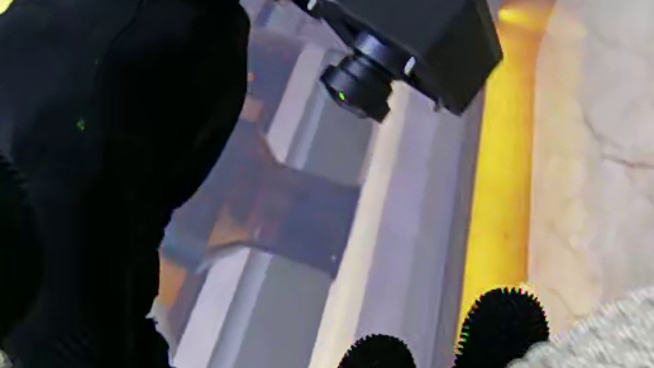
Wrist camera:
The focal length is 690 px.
distance from camera to pixel x=644, y=139: 0.461m
distance from camera to pixel x=411, y=343: 0.560m
distance from camera to pixel x=157, y=15: 0.157m
distance from camera to pixel x=617, y=36: 0.580m
